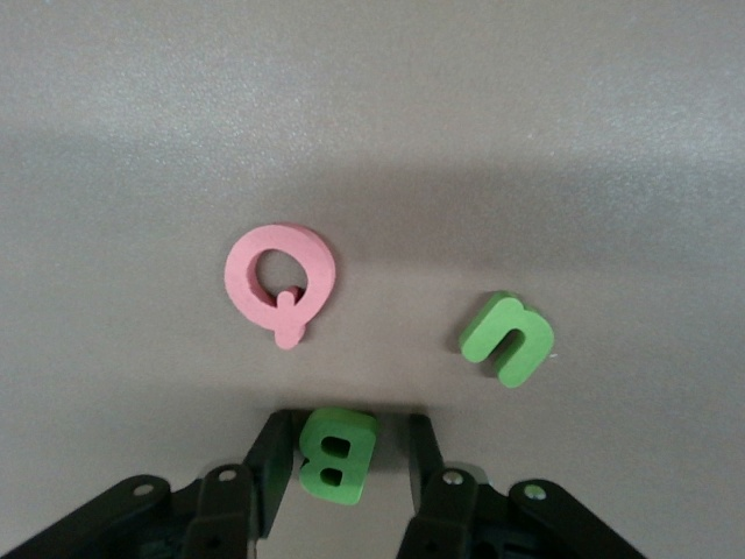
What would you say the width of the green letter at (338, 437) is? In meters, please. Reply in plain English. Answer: A gripper closing on the green letter at (338, 437) needs an opening of about 0.024 m.
